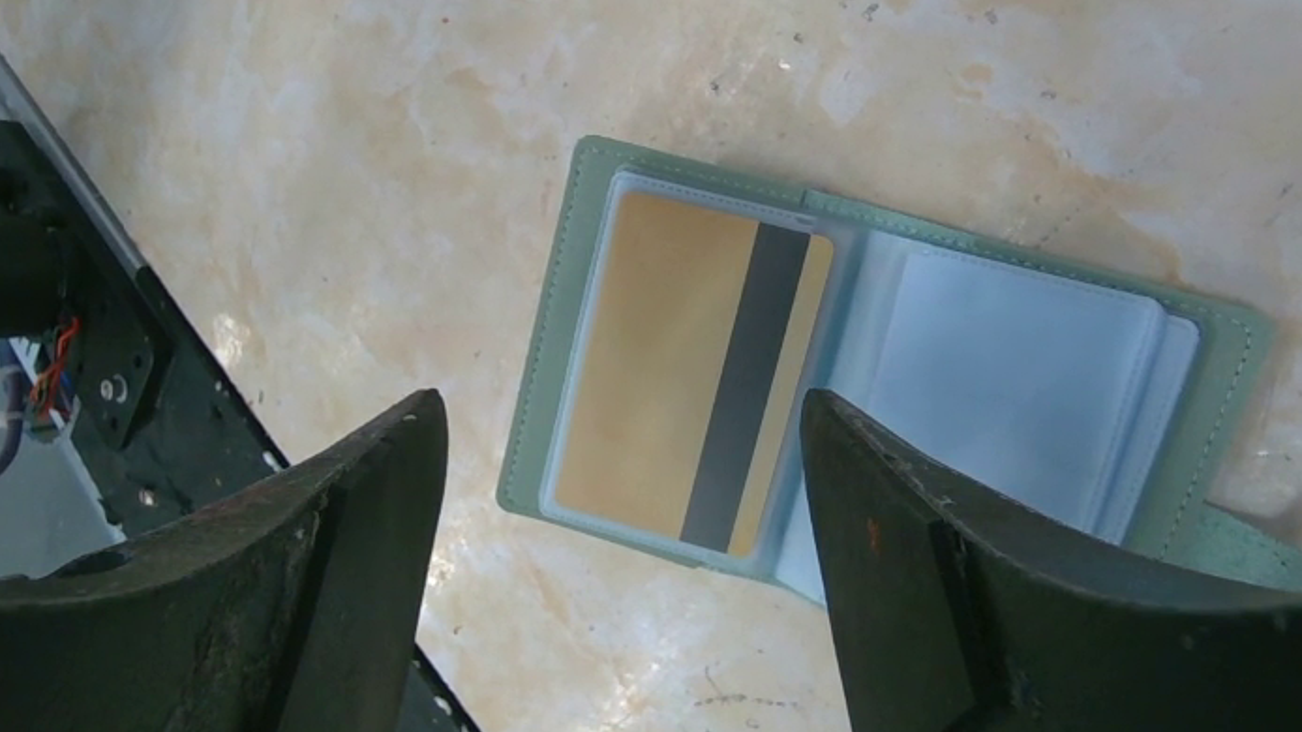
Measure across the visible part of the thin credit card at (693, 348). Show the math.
Actual size: about 8.5 cm
Edge pixels: (647, 529), (728, 213)
Size in the image = sqrt((728 - 647)^2 + (529 - 213)^2) = 326 px
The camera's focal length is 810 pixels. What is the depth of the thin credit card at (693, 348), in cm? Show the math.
Distance = focal length * actual size / size in the image = 810 * 8.5 / 326 = 21.1 cm
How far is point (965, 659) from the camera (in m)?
0.076
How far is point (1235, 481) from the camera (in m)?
0.165
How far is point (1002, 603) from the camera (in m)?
0.069
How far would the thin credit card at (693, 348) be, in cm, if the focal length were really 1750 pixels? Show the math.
Distance = focal length * actual size / size in the image = 1750 * 8.5 / 326 = 45.6 cm
